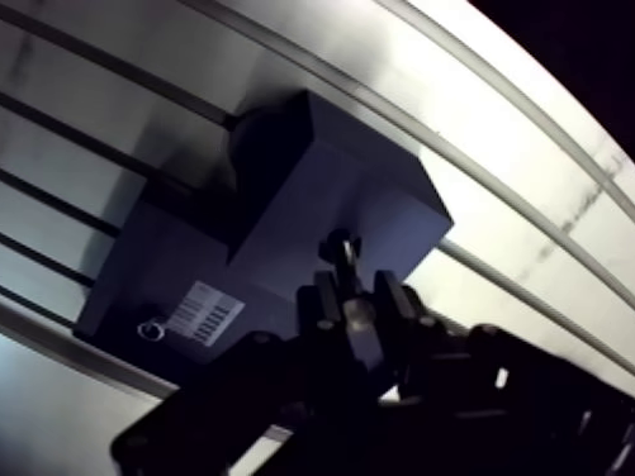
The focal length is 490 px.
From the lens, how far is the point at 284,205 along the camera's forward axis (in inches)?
7.92

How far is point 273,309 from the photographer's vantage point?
315 millimetres

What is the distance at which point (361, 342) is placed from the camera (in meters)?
0.157

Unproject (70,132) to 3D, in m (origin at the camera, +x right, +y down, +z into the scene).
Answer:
(-0.142, -0.062, 0.251)

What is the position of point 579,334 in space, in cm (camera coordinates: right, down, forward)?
(22.6, 8.1, 36.7)

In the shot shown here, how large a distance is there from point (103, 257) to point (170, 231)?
78 mm

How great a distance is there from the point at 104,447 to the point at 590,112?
1.606 feet

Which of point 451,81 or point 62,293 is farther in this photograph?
point 62,293

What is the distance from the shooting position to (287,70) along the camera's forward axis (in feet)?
0.780

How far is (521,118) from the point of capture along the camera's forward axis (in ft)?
0.841

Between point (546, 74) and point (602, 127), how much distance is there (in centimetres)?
6.5

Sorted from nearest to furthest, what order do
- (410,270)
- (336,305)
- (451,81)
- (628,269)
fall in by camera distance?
(336,305)
(410,270)
(451,81)
(628,269)

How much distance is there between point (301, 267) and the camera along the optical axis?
0.218 meters

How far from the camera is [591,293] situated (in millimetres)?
334

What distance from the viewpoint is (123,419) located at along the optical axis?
0.377 meters

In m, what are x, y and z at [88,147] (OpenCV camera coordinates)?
(-0.131, -0.053, 0.255)

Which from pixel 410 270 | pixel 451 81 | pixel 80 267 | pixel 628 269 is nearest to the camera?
pixel 410 270

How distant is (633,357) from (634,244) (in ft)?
0.479

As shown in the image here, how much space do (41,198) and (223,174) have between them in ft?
0.397

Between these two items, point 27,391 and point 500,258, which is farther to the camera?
point 27,391

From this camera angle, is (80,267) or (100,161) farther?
(80,267)

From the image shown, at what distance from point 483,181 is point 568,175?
0.192ft

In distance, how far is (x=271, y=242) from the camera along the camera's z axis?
0.689 ft
